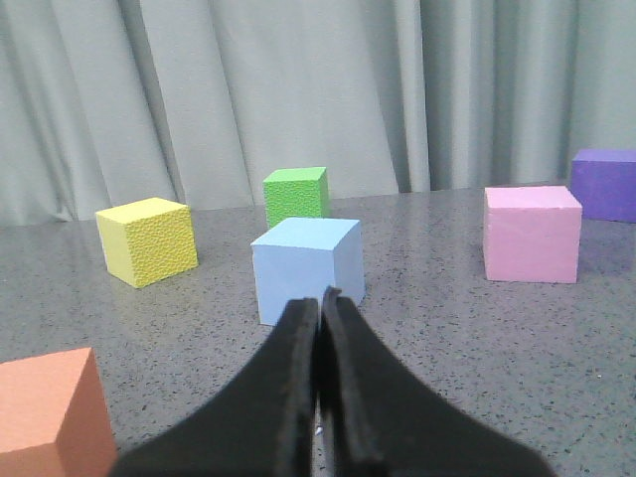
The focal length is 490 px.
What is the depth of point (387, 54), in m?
0.618
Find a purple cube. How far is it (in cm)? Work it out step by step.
Location: (603, 173)
Edges: (603, 150), (603, 219)
Apparent span = 219 - 150 = 69 px
True span ≈ 7.1 cm
Distance = focal length · true span / apparent span = 490 · 7.1 / 69 = 50.4 cm
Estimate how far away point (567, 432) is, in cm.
22.4
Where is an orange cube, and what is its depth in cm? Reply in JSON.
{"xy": [56, 434], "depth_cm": 16.1}
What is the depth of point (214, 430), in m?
0.063
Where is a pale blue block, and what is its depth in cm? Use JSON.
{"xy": [303, 255], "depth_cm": 31.5}
